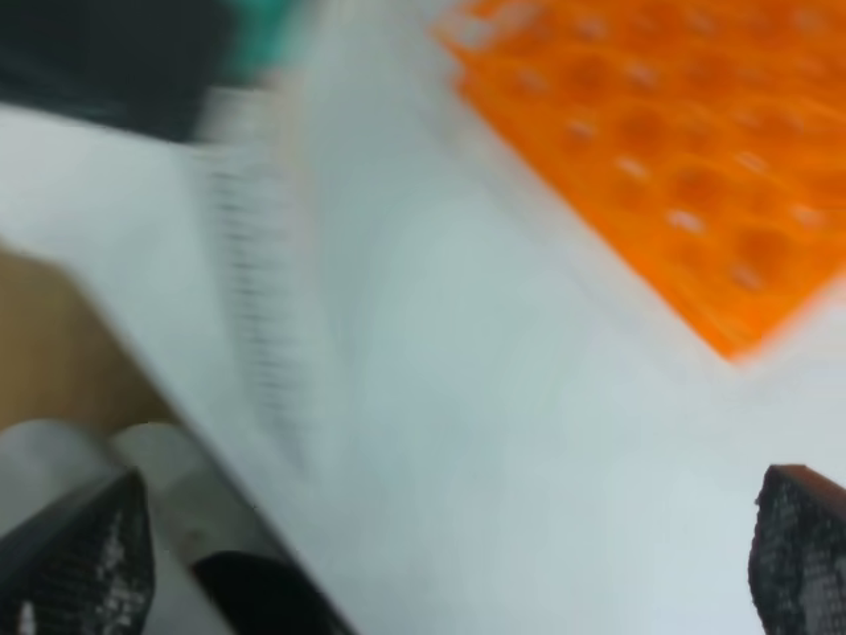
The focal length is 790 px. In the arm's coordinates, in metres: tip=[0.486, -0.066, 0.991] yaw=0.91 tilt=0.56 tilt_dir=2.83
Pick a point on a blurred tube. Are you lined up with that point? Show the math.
Blurred tube: pixel (265, 306)
Going straight down, the gripper lands at: (548, 456)
Error right in the image ≈ -0.137 m
Error up in the image ≈ 0.076 m
Image right, in the arm's axes = (cos(yaw), sin(yaw)) = (cos(0.91), sin(0.91)) = (0.614, 0.790)
Image up, in the arm's axes = (-sin(yaw), cos(yaw)) = (-0.790, 0.614)
Move = error right · image right + error up · image up = -0.137 · (0.614, 0.790) + 0.076 · (-0.790, 0.614) = (-0.144, -0.062) m
Target = tip + move = (0.486, -0.066) + (-0.144, -0.062) = (0.342, -0.128) m
Length of the move = √((-0.144)² + (-0.062)²) = 0.157 m
Lined up (within 0.02 m)? 0.157 ≥ 0.02, so no
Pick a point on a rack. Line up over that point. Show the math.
Rack: pixel (661, 147)
Going straight down, the gripper lands at: (548, 456)
Error right in the image ≈ 0.054 m
Error up in the image ≈ 0.134 m
Image right, in the arm's axes = (cos(yaw), sin(yaw)) = (cos(0.91), sin(0.91)) = (0.614, 0.790)
Image up, in the arm's axes = (-sin(yaw), cos(yaw)) = (-0.790, 0.614)
Move = error right · image right + error up · image up = 0.054 · (0.614, 0.790) + 0.134 · (-0.790, 0.614) = (-0.073, 0.125) m
Target = tip + move = (0.486, -0.066) + (-0.073, 0.125) = (0.413, 0.059) m
Length of the move = √((-0.073)² + 0.125²) = 0.145 m
Lined up to begin with (within 0.02 m)? 0.145 ≥ 0.02, so no
